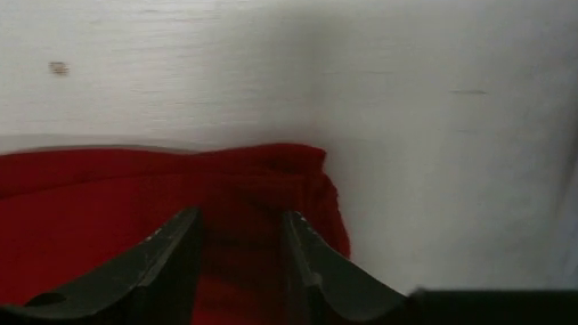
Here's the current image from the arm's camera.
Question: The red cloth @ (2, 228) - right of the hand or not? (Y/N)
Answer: N

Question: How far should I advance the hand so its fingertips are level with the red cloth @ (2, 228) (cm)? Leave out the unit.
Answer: 0.7

